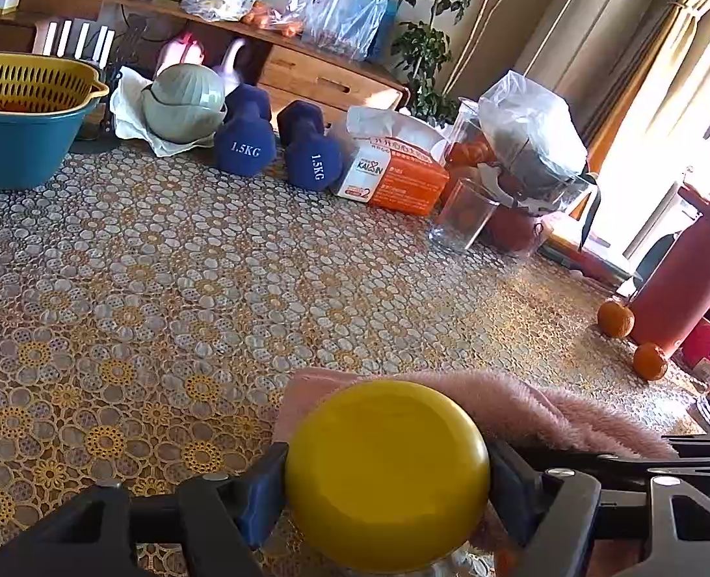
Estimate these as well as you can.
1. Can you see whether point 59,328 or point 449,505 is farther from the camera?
Point 59,328.
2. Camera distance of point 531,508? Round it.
Approximately 9 cm.
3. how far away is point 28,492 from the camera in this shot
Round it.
Approximately 16 cm.
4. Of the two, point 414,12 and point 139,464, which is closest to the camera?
Point 139,464.
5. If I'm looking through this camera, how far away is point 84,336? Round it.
Approximately 24 cm.
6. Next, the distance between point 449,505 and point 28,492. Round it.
Approximately 18 cm.
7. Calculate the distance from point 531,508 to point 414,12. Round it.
Approximately 195 cm.
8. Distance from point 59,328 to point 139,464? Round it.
Approximately 10 cm.
